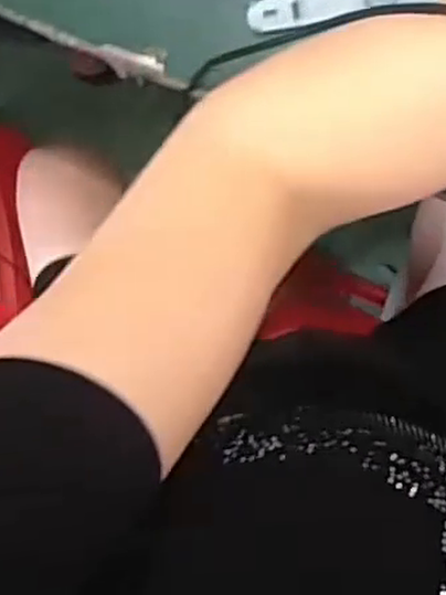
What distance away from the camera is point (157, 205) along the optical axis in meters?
0.265

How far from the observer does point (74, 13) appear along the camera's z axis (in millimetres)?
401

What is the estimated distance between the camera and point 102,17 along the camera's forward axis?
399 millimetres

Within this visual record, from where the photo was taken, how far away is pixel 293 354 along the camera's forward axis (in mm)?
484

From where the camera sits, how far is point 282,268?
29.3 centimetres

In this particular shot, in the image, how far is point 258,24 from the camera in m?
0.375

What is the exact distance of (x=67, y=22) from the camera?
1.323ft
